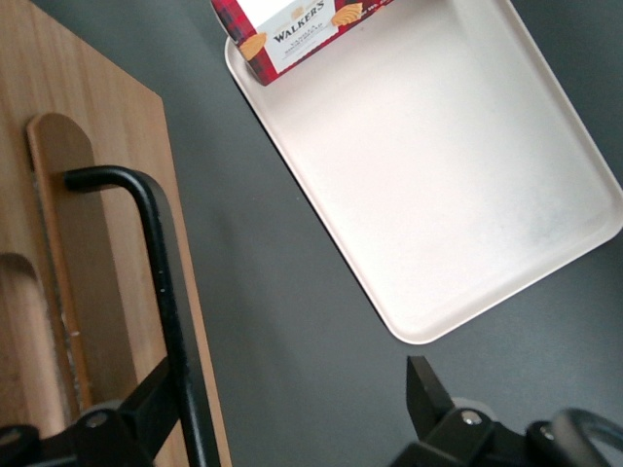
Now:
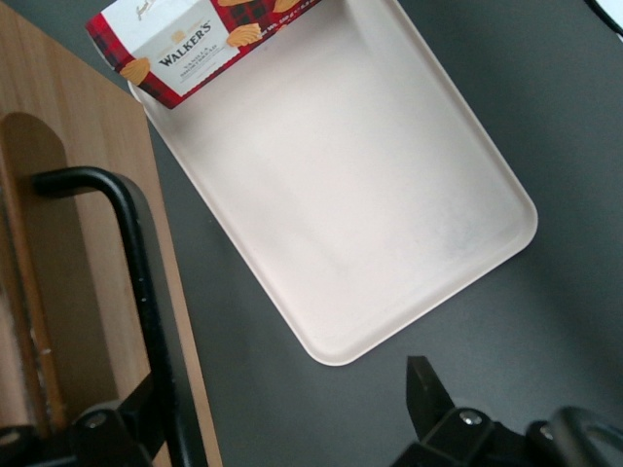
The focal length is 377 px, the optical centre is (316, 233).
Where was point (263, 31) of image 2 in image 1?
[363, 11]
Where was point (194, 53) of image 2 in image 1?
[303, 31]
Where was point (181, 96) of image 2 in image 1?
[278, 73]
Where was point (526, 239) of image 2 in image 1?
[613, 229]
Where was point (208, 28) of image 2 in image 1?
[322, 6]
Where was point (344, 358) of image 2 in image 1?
[424, 337]
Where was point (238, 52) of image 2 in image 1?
[336, 31]
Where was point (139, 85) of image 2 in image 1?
[250, 60]
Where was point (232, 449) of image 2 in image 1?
[308, 419]
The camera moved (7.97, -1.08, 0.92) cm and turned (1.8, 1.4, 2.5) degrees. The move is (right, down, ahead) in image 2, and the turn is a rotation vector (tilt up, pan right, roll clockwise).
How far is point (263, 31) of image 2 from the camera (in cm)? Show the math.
Same point in image 1: (363, 11)
Lens distortion: small
Corrected for the turn = (363, 11) rotated by (-1.8, -1.4, -2.5) degrees = (344, 26)
Disparity in x = 344 - 263 = 81 px
Pixels from centre = 344 - 316 = 28 px
Depth = (focal length × move right - pixels from centre × move ahead) / disparity = (377 × 7.97 - 28 × 0.92) / 81 = (3004.69 - 25.76) / 81 = 2978.93 / 81 = 36.8 cm
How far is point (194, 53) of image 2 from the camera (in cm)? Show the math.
Same point in image 1: (303, 31)
Lens distortion: small
Corrected for the turn = (303, 31) rotated by (-1.8, -1.4, -2.5) degrees = (286, 47)
Disparity in x = 286 - 194 = 92 px
Pixels from centre = 286 - 316 = -30 px
Depth = (focal length × move right - pixels from centre × move ahead) / disparity = (377 × 7.97 - (-30) × 0.92) / 92 = (3004.69 - (-27.6)) / 92 = 3032.29 / 92 = 33.0 cm
